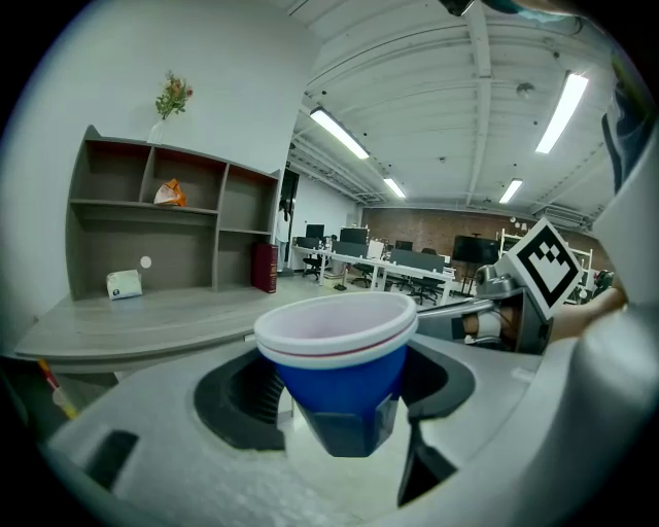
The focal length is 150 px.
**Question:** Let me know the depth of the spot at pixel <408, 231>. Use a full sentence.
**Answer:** From the lens, the spot at pixel <408, 231> is about 4.91 meters away.

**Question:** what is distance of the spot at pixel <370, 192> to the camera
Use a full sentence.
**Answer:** From the lens, the spot at pixel <370, 192> is about 4.56 meters away.

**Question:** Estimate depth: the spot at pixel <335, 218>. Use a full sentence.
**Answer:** Seen from the camera, the spot at pixel <335, 218> lies at a depth of 5.07 meters.

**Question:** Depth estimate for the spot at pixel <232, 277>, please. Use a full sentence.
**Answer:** The spot at pixel <232, 277> appears at a camera distance of 0.74 meters.

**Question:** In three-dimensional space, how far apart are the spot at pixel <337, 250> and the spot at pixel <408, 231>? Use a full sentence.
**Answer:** The estimated distance from the spot at pixel <408, 231> to the spot at pixel <337, 250> is 3.16 meters.

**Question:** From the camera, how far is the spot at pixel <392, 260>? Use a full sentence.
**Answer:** The z-distance from the camera to the spot at pixel <392, 260> is 2.42 meters.

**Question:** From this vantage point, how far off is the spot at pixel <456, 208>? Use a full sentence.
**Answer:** Along the camera's viewing axis, the spot at pixel <456, 208> is 3.92 meters out.

